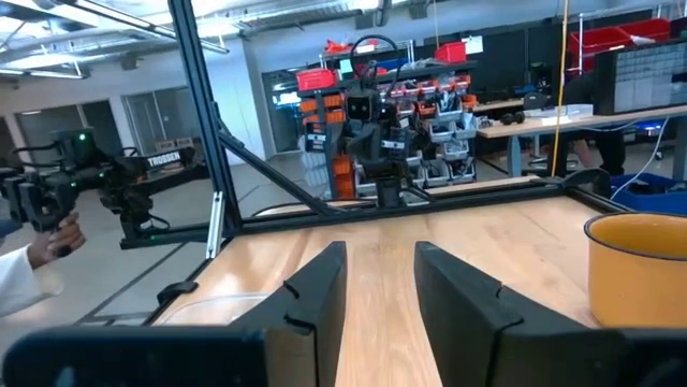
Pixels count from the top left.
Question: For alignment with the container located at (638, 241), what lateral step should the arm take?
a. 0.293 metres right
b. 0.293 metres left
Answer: a. 0.293 metres right

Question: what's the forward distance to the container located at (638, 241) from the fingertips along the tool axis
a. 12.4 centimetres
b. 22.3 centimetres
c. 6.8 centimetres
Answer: b. 22.3 centimetres

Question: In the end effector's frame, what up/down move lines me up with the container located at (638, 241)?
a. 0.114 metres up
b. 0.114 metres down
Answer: b. 0.114 metres down

